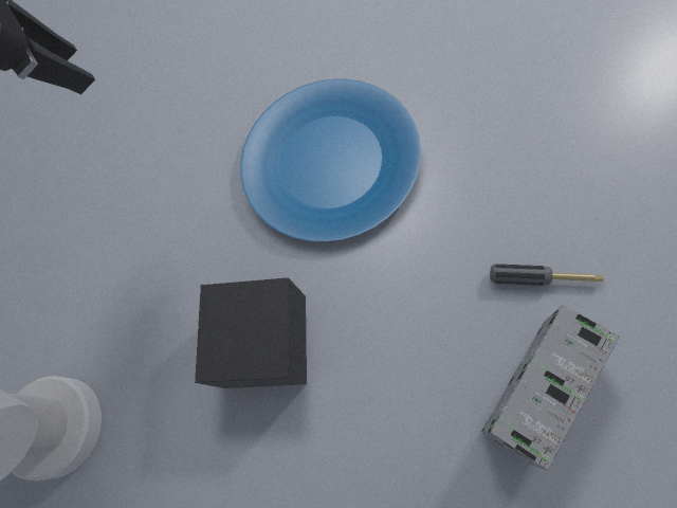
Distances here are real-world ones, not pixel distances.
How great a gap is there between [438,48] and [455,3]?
90 mm

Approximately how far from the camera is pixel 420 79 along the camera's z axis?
77.0cm

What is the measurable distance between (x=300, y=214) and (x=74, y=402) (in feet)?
1.291

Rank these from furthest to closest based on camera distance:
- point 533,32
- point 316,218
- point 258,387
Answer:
point 533,32 > point 316,218 > point 258,387

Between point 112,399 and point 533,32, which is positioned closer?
point 112,399

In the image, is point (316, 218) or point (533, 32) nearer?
point (316, 218)

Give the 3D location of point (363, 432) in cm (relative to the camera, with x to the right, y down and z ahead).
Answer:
(3.1, 22.1, 61.7)

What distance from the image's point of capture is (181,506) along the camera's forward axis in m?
0.625

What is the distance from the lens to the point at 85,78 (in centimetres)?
50.1

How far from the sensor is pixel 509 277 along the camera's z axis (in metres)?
0.627

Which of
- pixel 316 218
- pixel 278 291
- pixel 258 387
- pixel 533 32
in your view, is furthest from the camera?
pixel 533 32

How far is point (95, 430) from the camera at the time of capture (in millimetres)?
661

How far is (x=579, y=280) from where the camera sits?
0.633 metres

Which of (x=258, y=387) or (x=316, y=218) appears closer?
(x=258, y=387)

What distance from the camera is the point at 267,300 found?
59.6 centimetres

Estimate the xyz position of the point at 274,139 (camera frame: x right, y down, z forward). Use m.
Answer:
(-0.099, -0.177, 0.769)

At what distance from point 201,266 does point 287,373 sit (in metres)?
0.248

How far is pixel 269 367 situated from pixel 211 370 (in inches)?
2.77

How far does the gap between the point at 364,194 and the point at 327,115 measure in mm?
149

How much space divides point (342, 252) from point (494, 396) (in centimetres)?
27.2

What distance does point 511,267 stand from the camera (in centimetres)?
62.9

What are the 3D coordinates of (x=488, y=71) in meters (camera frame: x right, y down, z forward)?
(0.227, -0.277, 0.755)

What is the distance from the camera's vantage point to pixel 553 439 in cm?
49.7
